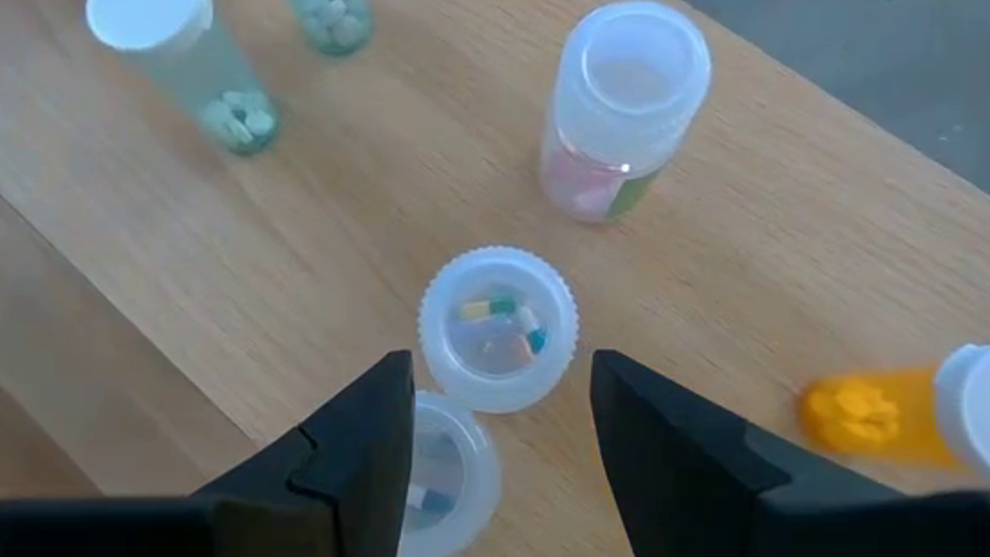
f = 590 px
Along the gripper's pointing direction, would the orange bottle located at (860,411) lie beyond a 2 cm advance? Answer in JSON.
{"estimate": true}
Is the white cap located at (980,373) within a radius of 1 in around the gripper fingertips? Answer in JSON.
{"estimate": false}
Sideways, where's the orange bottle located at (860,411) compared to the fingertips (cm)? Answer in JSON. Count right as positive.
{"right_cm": 9.4}
